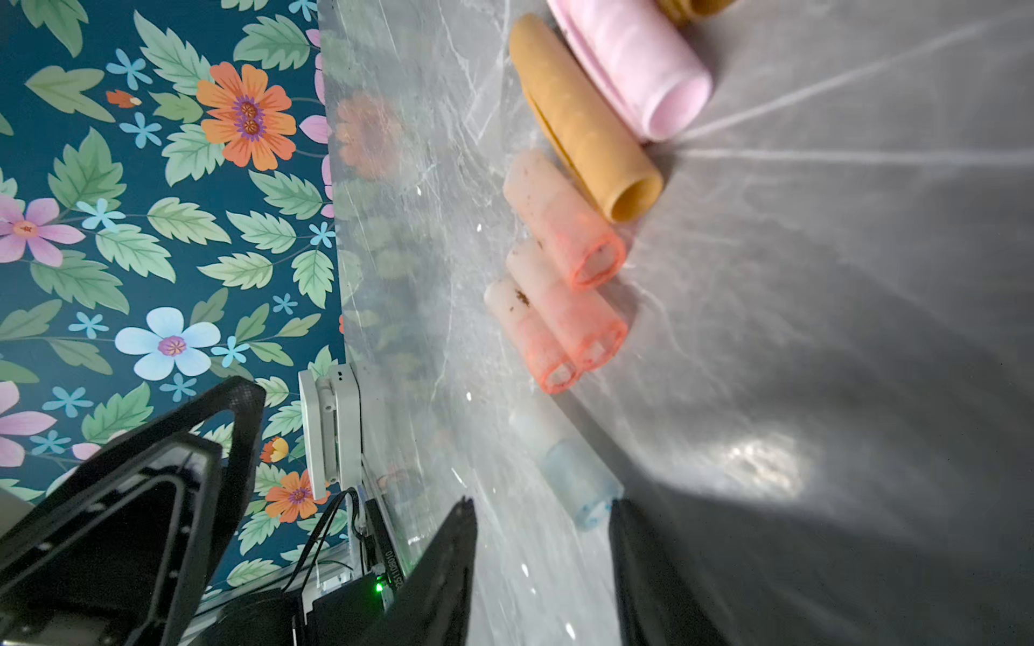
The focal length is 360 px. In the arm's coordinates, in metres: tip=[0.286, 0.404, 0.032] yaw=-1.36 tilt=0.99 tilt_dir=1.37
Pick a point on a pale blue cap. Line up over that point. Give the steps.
Pale blue cap: at (582, 486)
Going straight down, the gripper lands at: (558, 507)
Error right in the picture: about 0.006 m
Error up in the picture: about 0.008 m
Picture right, in the arm's axes = (cos(yaw), sin(yaw)) = (cos(-1.36), sin(-1.36)) = (0.209, -0.978)
Picture up, in the arm's axes = (-sin(yaw), cos(yaw)) = (0.978, 0.209)
Move = error right * picture right + error up * picture up = 0.006 * (0.209, -0.978) + 0.008 * (0.978, 0.209) = (0.009, -0.004) m
New position = tip + move = (0.286, 0.404) + (0.009, -0.004) = (0.295, 0.400) m
Length of the move = sqrt(0.009^2 + (-0.004)^2) = 0.010 m
Lined up before the move (within 0.02 m)? 0.010 < 0.02, so yes
